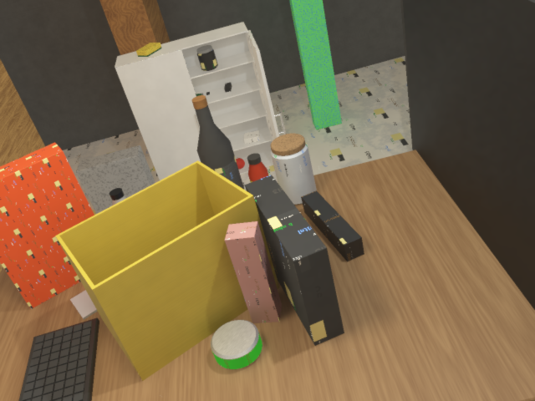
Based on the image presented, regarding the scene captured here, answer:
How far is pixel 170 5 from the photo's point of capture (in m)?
3.355

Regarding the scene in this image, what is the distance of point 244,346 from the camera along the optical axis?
89.6cm

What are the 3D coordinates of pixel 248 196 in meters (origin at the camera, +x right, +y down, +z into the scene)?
(-0.032, -0.006, 0.922)

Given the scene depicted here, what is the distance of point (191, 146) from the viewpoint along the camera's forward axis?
2.791 m

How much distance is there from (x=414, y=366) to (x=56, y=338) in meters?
0.665

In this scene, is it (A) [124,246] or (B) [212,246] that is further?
(A) [124,246]

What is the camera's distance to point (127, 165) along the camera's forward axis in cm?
250.1

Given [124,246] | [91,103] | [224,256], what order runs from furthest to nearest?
1. [91,103]
2. [124,246]
3. [224,256]

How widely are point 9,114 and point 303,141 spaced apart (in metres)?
1.952

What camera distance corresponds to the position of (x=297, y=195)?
1236 mm

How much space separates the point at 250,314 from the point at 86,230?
1.095ft

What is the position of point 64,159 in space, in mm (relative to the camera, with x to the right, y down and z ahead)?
(-405, -81, 1078)

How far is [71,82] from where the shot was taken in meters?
3.506

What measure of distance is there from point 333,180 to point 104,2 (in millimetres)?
2020

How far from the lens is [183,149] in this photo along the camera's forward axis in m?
2.791

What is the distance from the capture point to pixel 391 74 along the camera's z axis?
3572 millimetres

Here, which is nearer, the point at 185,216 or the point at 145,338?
the point at 145,338

